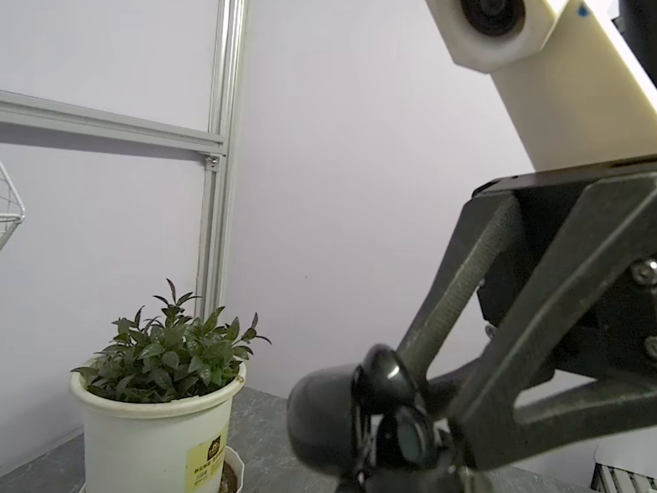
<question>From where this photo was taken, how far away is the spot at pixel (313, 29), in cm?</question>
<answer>The camera is 77.6cm from the spot at pixel (313, 29).</answer>
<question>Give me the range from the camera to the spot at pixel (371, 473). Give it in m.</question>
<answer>0.083m or so.</answer>
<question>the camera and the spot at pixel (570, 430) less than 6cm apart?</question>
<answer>No.</answer>
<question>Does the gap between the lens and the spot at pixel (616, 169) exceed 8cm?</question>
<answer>Yes.</answer>
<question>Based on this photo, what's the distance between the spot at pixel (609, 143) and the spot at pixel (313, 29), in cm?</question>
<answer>About 74.4cm.</answer>
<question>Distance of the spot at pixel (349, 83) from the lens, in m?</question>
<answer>That's 0.758m.</answer>
